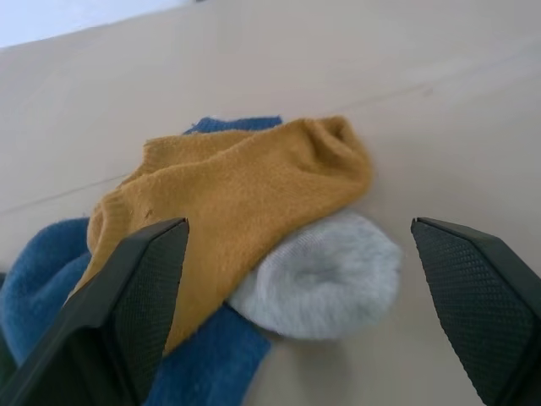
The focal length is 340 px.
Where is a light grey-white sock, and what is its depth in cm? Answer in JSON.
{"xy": [325, 275], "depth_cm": 13.3}
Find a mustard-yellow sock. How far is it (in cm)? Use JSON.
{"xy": [245, 190], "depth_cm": 16.9}
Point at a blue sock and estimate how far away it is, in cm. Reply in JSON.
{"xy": [50, 270], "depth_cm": 14.4}
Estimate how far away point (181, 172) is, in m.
0.17
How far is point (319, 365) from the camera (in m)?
0.13
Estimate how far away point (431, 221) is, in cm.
9.4
